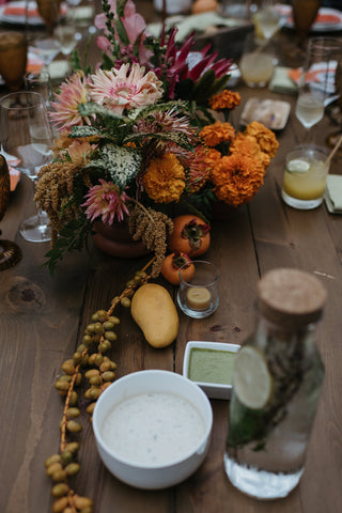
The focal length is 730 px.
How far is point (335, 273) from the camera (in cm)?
107.6
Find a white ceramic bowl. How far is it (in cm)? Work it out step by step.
Location: (161, 469)
Endpoints: (152, 370), (153, 488)
Apparent size = √((153 - 152)² + (488 - 370)²) = 118 px
Actual size ≈ 12.2 cm
Distance from the camera = focal length × actual size / apparent size = 730 × 12.2 / 118 = 75.5 cm
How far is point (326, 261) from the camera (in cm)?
110.4
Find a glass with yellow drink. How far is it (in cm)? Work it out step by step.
Location: (305, 176)
Endpoints: (298, 207), (312, 145)
Apparent size = √((312 - 298)² + (207 - 145)²) = 64 px
Actual size ≈ 10.6 cm
Distance from the camera = focal length × actual size / apparent size = 730 × 10.6 / 64 = 120.9 cm
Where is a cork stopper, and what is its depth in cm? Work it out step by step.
Location: (291, 297)
Endpoints: (258, 290), (324, 305)
Apparent size = √((324 - 258)² + (305 - 290)²) = 68 px
Actual size ≈ 5.9 cm
Distance from the camera = focal length × actual size / apparent size = 730 × 5.9 / 68 = 63.3 cm
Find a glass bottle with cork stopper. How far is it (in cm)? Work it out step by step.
Location: (276, 386)
Endpoints: (259, 497), (295, 270)
Apparent size = √((295 - 259)² + (497 - 270)²) = 230 px
Actual size ≈ 21.0 cm
Distance from the camera = focal length × actual size / apparent size = 730 × 21.0 / 230 = 66.7 cm
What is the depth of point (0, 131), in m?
1.055
